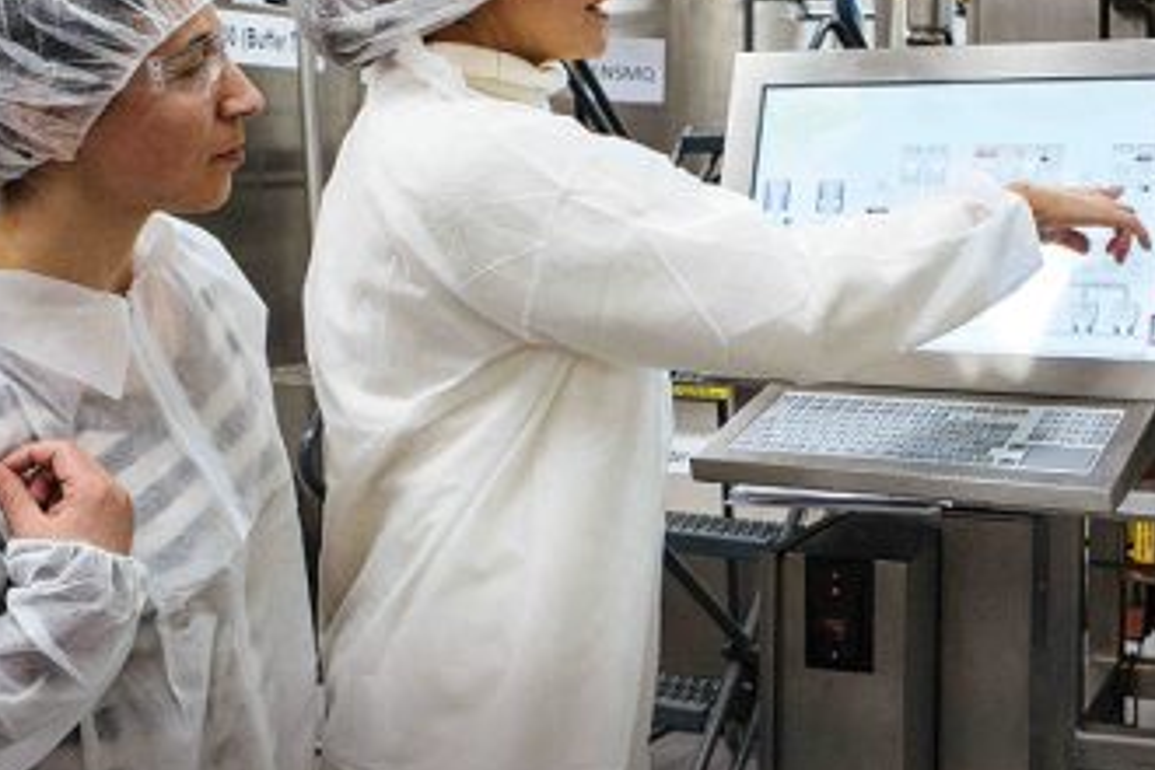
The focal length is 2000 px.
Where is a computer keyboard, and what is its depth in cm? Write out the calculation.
Pixel: (932, 432)
Edge pixels: (750, 425), (1111, 439)
Apparent size = sqrt((1111 - 750)^2 + (439 - 425)^2) = 361 px
Real size: about 33.3 cm
Distance = focal length * real size / apparent size = 2000 * 33.3 / 361 = 184.5 cm
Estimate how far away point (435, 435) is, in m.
1.767
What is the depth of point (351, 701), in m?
1.773
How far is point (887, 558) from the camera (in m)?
2.106
